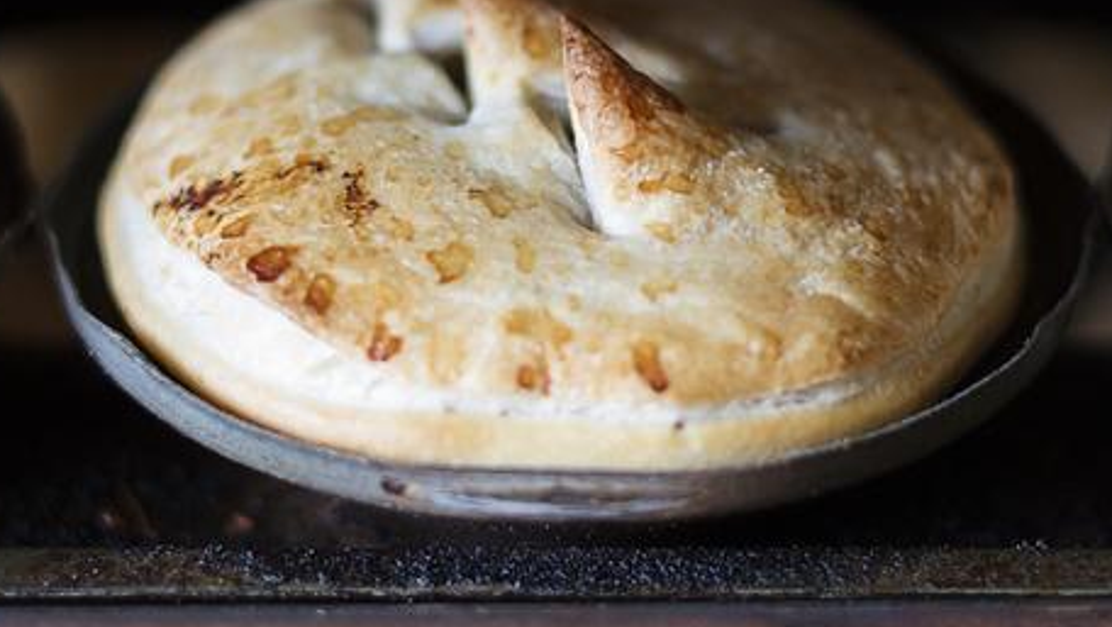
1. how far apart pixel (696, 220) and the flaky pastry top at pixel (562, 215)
A string stretched from pixel (696, 220) to the flaky pastry top at pixel (562, 215) would measure 1.8cm.
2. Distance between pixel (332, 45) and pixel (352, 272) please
The distance from pixel (332, 45) to pixel (352, 272) is 6.1cm.
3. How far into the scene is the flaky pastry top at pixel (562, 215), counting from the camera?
The distance between the lens and the flaky pastry top at pixel (562, 215) is 50.0cm.
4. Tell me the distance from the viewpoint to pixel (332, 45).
Relative to the camera, pixel (332, 45) sits at a depth of 54.3cm.
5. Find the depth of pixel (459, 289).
From the viewpoint of this photo, pixel (459, 289) is 48.8cm away.
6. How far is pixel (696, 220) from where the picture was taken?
Pixel (696, 220) appears at a camera distance of 49.6cm.
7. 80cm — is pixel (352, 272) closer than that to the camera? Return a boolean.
true
